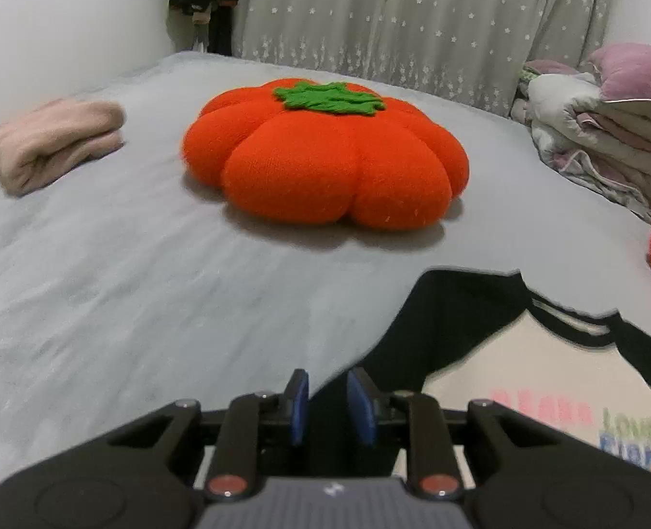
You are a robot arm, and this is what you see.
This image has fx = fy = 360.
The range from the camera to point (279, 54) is 2.156 m.
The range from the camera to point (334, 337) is 0.279 m.
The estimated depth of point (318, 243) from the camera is 0.374 m.
